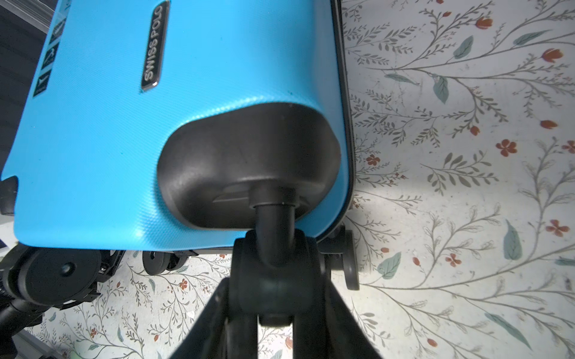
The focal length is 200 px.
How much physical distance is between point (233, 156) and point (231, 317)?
55mm

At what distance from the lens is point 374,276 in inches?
9.12

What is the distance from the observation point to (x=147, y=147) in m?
0.09

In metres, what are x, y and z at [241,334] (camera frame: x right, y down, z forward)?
(-0.013, 0.053, 0.071)

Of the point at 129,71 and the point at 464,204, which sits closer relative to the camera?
the point at 129,71

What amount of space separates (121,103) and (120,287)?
0.42 metres

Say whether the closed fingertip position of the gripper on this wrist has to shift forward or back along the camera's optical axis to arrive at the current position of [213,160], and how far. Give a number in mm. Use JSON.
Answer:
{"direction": "back", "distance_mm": 22}

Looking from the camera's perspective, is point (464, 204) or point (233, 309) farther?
point (464, 204)

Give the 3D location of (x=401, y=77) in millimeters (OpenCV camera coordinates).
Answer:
(166, -122, 268)

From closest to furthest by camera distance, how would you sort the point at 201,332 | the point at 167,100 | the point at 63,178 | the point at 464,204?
the point at 201,332
the point at 167,100
the point at 63,178
the point at 464,204

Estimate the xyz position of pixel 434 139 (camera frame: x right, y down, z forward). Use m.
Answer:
(0.186, -0.040, 0.238)

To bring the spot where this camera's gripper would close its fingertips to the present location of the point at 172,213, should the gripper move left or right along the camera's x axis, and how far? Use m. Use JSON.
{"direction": "left", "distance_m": 0.042}

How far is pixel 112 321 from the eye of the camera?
372 millimetres

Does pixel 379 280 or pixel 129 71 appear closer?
pixel 129 71

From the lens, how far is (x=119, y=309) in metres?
0.37

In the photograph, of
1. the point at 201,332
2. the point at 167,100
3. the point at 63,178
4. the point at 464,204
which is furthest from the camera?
the point at 464,204

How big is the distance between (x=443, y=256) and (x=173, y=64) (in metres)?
0.28

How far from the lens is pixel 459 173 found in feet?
0.73

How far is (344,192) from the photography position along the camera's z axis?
12.2 centimetres

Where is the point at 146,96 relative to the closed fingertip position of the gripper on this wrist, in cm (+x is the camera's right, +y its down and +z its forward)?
(-6.3, -8.6, 0.4)

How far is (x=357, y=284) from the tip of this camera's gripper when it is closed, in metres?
0.16

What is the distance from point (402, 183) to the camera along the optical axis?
24.1 centimetres

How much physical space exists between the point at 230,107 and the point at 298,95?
0.081 ft

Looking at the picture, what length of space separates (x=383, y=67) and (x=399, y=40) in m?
0.04

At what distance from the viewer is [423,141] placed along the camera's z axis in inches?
9.53

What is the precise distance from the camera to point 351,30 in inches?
12.24

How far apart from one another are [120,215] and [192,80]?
64mm
